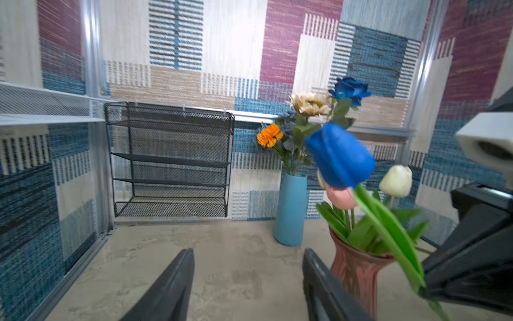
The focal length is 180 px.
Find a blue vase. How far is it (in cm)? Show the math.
Position in the image: (289, 223)
Opposite edges: (286, 245), (295, 176)
Apparent size = sqrt((295 - 286)^2 + (245 - 176)^2) = 70 px
True size: about 21.5 cm
Distance = focal length * true size / apparent size = 180 * 21.5 / 70 = 55.3 cm
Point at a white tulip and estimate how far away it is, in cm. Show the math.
Position in the image: (396, 182)
Opposite edges: (392, 196), (400, 165)
Apparent size = sqrt((400 - 392)^2 + (196 - 165)^2) = 32 px
True size: about 4.3 cm
Distance = focal length * true size / apparent size = 180 * 4.3 / 32 = 24.2 cm
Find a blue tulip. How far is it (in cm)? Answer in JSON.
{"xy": [344, 161], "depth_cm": 11.5}
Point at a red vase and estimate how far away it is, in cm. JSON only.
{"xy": [357, 266], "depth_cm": 26.7}
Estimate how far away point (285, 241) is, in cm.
58.2
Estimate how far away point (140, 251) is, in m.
0.51
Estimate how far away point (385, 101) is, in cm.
76.4
